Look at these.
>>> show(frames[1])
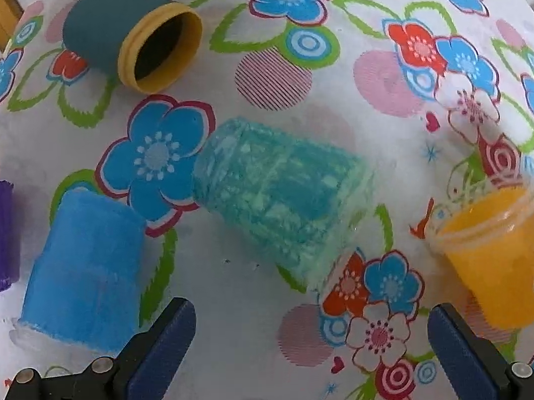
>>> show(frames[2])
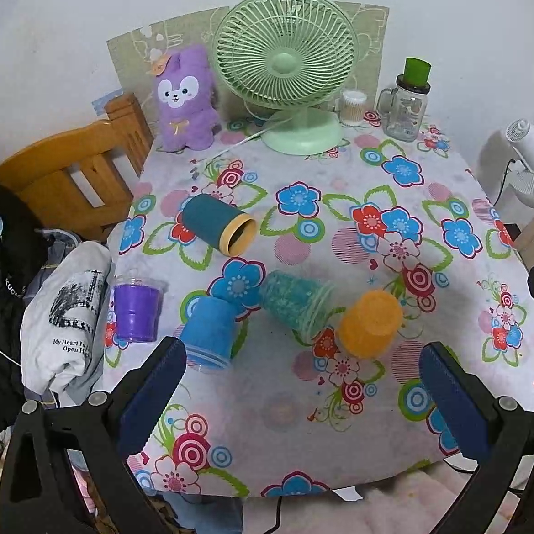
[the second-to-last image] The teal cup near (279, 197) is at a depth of 12.1 centimetres.
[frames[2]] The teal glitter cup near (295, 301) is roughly 6.3 centimetres across.
